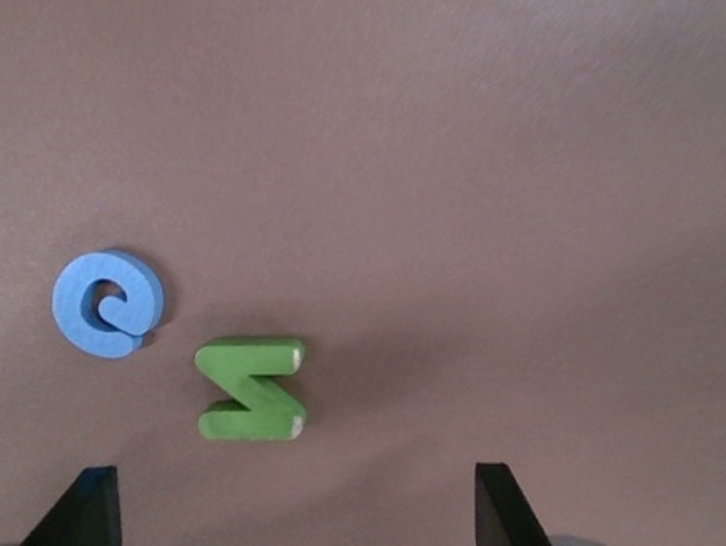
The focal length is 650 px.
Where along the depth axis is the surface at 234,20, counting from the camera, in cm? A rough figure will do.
The surface at 234,20 sits 19 centimeters from the camera.

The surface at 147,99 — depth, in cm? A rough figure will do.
Along the camera's viewing axis, the surface at 147,99 is 19 centimeters out.

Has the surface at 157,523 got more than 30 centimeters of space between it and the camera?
no

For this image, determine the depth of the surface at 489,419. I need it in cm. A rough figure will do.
The surface at 489,419 sits 20 centimeters from the camera.

